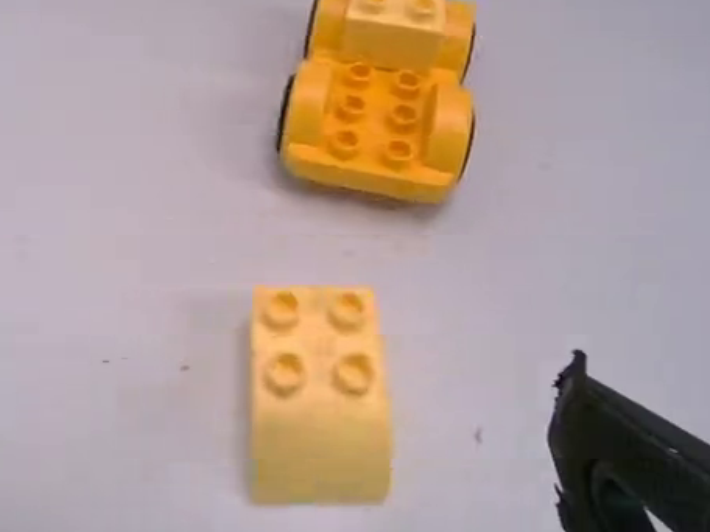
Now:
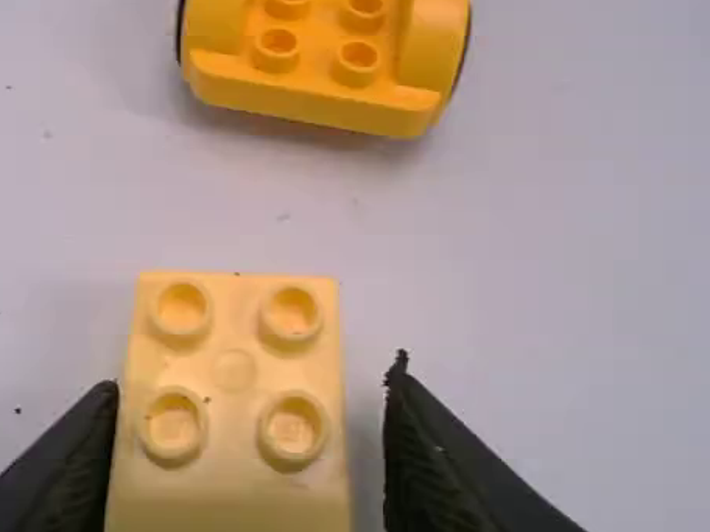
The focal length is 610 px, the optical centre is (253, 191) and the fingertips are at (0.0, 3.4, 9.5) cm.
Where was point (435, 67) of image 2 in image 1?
[450, 157]
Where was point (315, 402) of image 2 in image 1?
[367, 358]
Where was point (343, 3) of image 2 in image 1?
[389, 112]
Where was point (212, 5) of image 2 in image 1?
[303, 115]
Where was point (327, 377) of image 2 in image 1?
[373, 344]
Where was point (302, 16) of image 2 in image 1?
[362, 121]
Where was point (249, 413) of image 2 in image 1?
[329, 365]
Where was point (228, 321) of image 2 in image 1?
[310, 314]
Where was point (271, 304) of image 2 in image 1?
[336, 303]
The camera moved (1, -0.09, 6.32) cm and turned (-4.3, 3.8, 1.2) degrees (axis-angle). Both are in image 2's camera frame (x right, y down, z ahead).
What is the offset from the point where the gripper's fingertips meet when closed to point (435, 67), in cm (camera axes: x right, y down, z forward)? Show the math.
Match in image 1: (450, 157)
Lens distortion: small
Without the rotation = (450, 157) rotated by (4.3, -3.8, -1.2) degrees = (406, 108)
Disparity in y = 108 - 67 = 41 px
Pixels from centre = 108 - 191 = -83 px
Depth = (focal length · move down - pixels from centre · move ahead) / disparity = (610 · (-0.09) - (-83) · 6.32) / 41 = (-54.9 - (-524.56)) / 41 = 469.66 / 41 = 11.5 cm
Right of the camera = (x - centre x) · depth / focal length = (435 - 253) · 11.5 / 610 = 3.4 cm
Down from the camera = (y - centre y) · depth / focal length = (67 - 191) · 11.5 / 610 = -2.3 cm
Offset = (right, down, depth) - fingertips = (3.4, -2.3, 11.5) - (0.0, 3.4, 9.5) = (3.4, -5.7, 2.0) cm
Between the fingers? no
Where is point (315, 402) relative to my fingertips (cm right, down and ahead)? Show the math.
Match in image 1: (367, 358)
Lens distortion: small
Without the rotation = (367, 358) rotated by (4.3, -3.8, -1.2) degrees = (327, 306)
Disparity in y = 306 - 402 = -96 px
Pixels from centre = 306 - 191 = 115 px
Depth = (focal length · move down - pixels from centre · move ahead) / disparity = (610 · (-0.09) - 115 · 6.32) / (-96) = (-54.9 - 726.8) / (-96) = -781.7 / (-96) = 8.1 cm
Right of the camera = (x - centre x) · depth / focal length = (315 - 253) · 8.1 / 610 = 0.8 cm
Down from the camera = (y - centre y) · depth / focal length = (402 - 191) · 8.1 / 610 = 2.8 cm
Offset = (right, down, depth) - fingertips = (0.8, 2.8, 8.1) - (0.0, 3.4, 9.5) = (0.8, -0.6, -1.4) cm
Between the fingers? maybe
